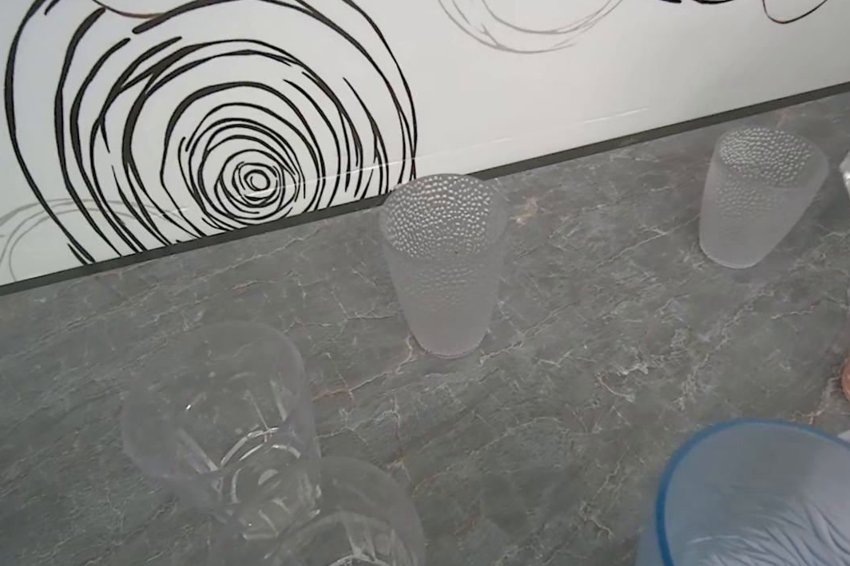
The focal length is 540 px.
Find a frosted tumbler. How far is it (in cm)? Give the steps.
Pixel: (731, 230)
Endpoints: (707, 176), (799, 218)
Size in pixels = sqrt((799 - 707)**2 + (218 - 176)**2) = 101 px
Physical size ~ 6.7 cm
Distance from the camera = focal length * physical size / size in pixels = 540 * 6.7 / 101 = 35.8 cm
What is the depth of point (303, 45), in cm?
42.6
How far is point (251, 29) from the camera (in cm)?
40.8
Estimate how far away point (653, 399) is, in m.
0.350
